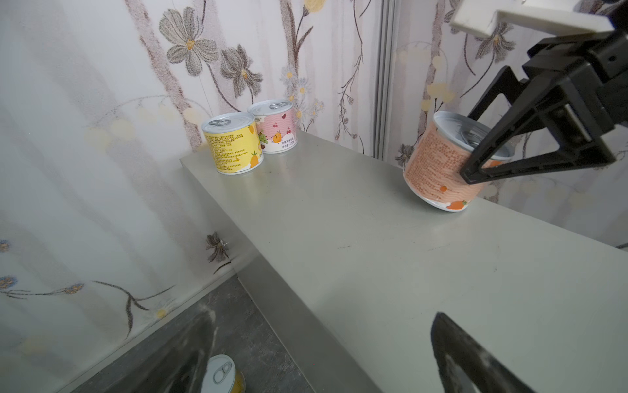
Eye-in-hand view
The camera's distance to the tilted orange can @ (x=432, y=166) comes out to 20.5 cm.
The side of the gripper that the tilted orange can @ (x=432, y=166) is on is the right.
In the wrist camera frame, the gripper points at the tilted orange can @ (x=432, y=166) by going up.
